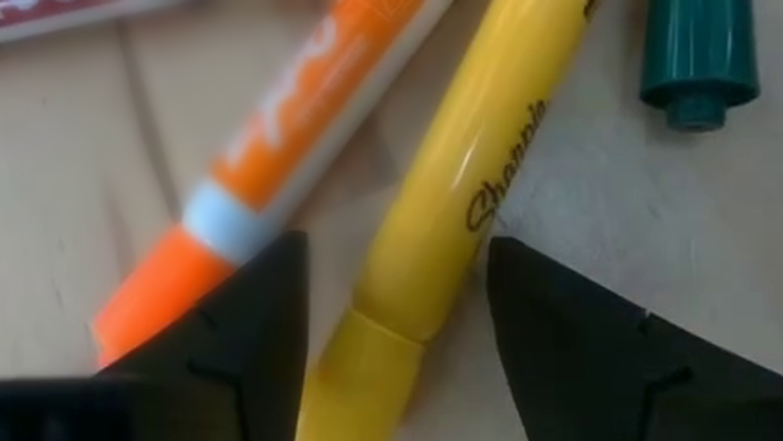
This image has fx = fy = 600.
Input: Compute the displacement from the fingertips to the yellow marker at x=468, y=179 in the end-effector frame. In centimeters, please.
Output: right by 0.9, up by 1.8, back by 0.5
